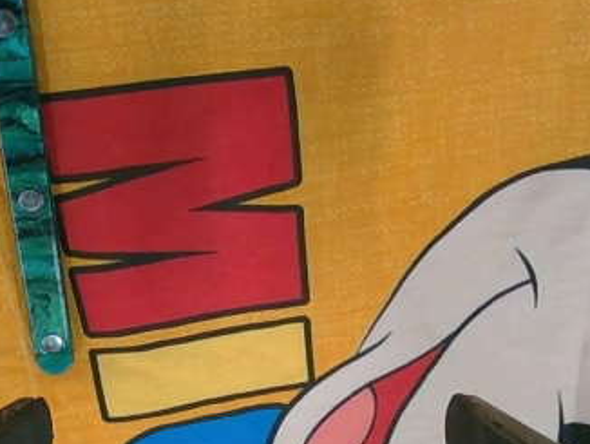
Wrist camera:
Operator: Give the depth of the cloth @ (x=294, y=77) relative to the camera. Report lengths in centimetres.
Robot: ~20.2 centimeters
Operator: What's the sideways correction so the jaws line up with the cloth @ (x=294, y=77)? Report lengths in centimetres.
Robot: Right by 1.3 centimeters
